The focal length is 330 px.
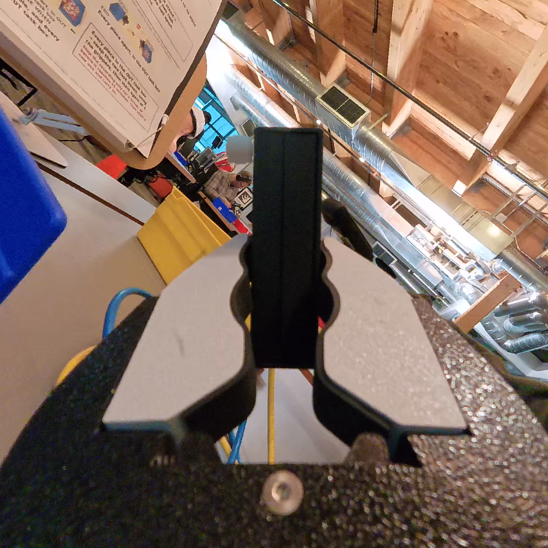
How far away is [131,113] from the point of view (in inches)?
17.66

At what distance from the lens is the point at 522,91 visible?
2389 millimetres

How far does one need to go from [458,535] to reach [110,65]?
0.52 metres

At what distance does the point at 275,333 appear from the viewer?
11.8 centimetres

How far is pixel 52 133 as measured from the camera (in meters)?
3.33

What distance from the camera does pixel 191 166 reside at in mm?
4334

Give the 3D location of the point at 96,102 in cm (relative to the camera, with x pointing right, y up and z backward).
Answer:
(-21.3, 20.8, -40.1)

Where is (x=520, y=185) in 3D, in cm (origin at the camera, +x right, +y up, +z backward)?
(274.9, 98.5, -354.3)

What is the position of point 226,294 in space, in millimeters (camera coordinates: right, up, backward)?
(-13, -6, -95)

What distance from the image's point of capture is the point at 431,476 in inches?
2.07

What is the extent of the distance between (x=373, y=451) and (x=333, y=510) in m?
0.01

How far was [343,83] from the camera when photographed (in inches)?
186.48

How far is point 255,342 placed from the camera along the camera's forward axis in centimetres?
12.0

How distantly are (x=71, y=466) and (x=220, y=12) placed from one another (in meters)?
0.69

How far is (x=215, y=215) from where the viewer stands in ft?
12.50

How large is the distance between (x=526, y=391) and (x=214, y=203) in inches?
141.77
